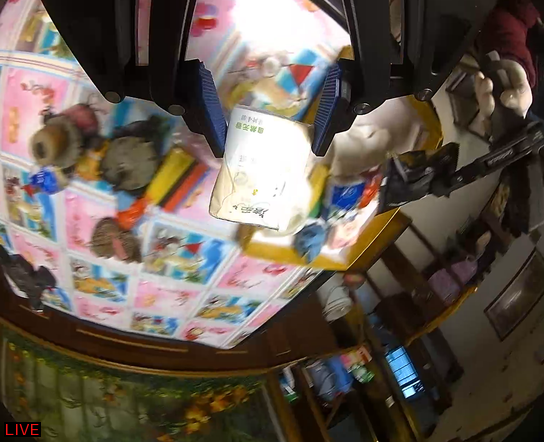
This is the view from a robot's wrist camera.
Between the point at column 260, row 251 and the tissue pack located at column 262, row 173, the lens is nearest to the tissue pack located at column 262, row 173.
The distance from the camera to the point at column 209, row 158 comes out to 10 inches.
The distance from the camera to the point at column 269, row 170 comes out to 5 inches.
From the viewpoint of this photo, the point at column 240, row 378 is 46 inches away.
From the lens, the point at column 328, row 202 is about 13 inches away.
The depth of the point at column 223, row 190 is 5 inches.
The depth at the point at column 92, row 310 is 16 inches.
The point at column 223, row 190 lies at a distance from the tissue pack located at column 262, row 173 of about 1 inch.
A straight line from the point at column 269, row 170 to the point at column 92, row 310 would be 24 inches long.
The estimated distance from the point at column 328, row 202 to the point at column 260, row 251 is 5 inches.
